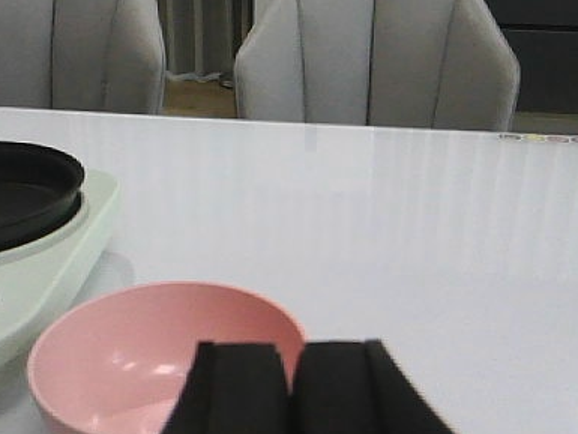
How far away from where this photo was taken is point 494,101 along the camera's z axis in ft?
4.01

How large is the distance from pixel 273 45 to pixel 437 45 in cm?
28.5

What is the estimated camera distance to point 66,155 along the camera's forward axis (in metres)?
0.55

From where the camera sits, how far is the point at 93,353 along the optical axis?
38.6 centimetres

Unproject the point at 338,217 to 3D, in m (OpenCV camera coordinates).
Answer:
(0.044, 0.000, 0.659)

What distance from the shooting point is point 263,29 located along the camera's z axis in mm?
1258

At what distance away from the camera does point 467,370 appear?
457 mm

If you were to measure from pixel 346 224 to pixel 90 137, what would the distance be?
1.141 ft

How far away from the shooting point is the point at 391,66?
1.32 meters

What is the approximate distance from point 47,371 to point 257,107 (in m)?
0.94

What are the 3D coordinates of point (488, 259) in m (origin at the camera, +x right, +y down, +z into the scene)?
(0.160, 0.033, 0.596)

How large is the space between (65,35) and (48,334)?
111.1 cm

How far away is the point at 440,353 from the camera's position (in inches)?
18.61

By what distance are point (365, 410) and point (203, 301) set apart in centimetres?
32.3

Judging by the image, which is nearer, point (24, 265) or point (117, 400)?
point (117, 400)

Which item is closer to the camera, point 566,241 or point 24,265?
point 24,265

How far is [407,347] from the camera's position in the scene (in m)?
0.48

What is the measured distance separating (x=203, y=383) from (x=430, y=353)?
389 millimetres

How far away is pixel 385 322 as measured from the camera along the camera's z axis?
504 millimetres

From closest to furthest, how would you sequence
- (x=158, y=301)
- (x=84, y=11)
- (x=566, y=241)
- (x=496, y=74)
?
1. (x=158, y=301)
2. (x=566, y=241)
3. (x=496, y=74)
4. (x=84, y=11)

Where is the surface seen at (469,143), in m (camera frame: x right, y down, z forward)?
(0.209, -0.086, 0.862)

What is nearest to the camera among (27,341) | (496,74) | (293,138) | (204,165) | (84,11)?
(27,341)
